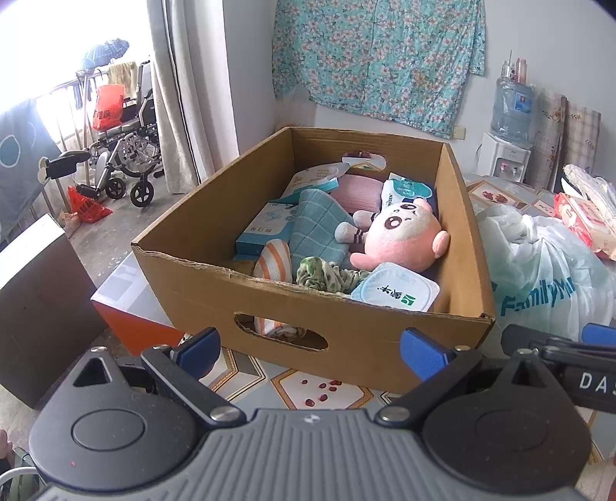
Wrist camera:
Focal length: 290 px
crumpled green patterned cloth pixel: (320, 274)
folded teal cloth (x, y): (316, 231)
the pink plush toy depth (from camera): 297 mm
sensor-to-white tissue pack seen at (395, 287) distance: 243 mm
